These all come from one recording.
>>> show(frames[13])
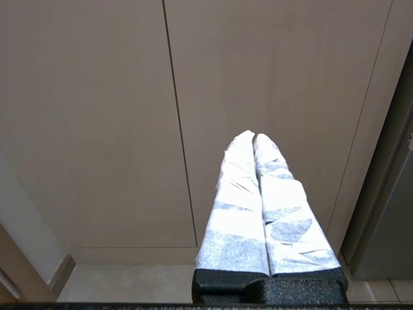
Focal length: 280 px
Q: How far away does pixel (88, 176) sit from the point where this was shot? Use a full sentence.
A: Pixel (88, 176) has a depth from the camera of 1.102 m.
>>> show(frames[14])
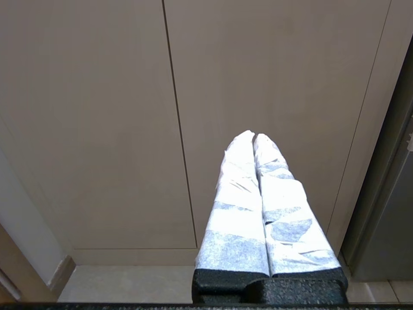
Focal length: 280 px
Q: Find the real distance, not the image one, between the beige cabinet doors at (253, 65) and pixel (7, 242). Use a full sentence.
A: The direct distance between the beige cabinet doors at (253, 65) and pixel (7, 242) works out to 1.140 m.
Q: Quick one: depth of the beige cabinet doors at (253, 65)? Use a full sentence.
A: The depth at the beige cabinet doors at (253, 65) is 0.792 m.
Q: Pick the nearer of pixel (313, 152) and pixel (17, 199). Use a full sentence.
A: Checking pixel (313, 152) against pixel (17, 199), the one with less depth is pixel (313, 152).
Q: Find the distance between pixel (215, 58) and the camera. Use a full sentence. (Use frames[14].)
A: Measured from the camera, pixel (215, 58) is 0.794 m away.
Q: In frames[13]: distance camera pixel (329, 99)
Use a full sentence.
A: The camera sees pixel (329, 99) at a depth of 0.833 m.
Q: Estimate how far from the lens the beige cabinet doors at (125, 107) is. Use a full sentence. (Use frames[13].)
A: The estimated depth of the beige cabinet doors at (125, 107) from the camera is 0.911 m.
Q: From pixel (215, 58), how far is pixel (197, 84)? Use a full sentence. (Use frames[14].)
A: The 3D distance between pixel (215, 58) and pixel (197, 84) comes to 0.096 m.
